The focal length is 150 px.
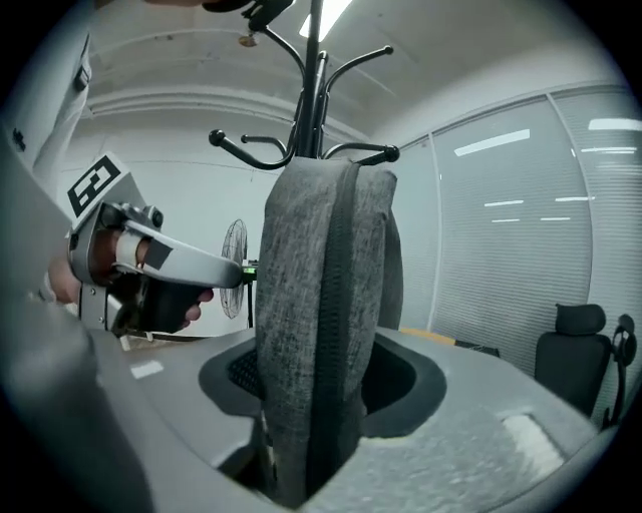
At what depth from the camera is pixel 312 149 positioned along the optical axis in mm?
197

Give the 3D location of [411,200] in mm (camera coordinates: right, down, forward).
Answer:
(804, -464, 1200)

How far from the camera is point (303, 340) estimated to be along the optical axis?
62 mm

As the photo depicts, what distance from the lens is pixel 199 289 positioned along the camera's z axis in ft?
0.409

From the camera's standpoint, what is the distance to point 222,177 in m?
1.435

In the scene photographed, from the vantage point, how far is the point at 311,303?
2.51 inches

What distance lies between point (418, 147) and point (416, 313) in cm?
148.0

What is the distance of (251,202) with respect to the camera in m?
1.586

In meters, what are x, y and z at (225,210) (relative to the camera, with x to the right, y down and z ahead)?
(-1.065, -0.464, 1.484)

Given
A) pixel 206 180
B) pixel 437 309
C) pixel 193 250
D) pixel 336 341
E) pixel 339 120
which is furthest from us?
pixel 339 120

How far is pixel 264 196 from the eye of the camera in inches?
64.15

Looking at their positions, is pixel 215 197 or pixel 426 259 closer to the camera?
pixel 426 259

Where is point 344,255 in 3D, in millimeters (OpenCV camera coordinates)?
(10, 1, 66)

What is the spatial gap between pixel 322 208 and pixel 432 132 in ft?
5.435

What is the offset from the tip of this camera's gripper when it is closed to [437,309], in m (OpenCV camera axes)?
(0.889, 0.376, 0.842)

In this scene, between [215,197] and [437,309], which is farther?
[215,197]

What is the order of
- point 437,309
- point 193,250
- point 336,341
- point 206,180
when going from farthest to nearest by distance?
point 206,180 > point 437,309 > point 193,250 > point 336,341

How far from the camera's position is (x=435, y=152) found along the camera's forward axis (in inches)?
37.46

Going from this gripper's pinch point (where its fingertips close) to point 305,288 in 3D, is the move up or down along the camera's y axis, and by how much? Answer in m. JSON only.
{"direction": "up", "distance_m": 0.038}

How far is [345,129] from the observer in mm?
1548

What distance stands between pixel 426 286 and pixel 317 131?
1.281 metres

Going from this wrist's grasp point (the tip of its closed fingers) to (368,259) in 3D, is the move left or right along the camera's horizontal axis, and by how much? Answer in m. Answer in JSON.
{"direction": "right", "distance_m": 0.029}

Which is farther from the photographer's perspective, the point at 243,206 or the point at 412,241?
the point at 243,206

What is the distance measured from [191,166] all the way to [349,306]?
2.146 m

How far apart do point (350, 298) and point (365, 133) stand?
2.431 metres

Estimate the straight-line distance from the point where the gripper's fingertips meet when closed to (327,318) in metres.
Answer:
0.051

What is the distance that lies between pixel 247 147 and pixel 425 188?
1.982 metres
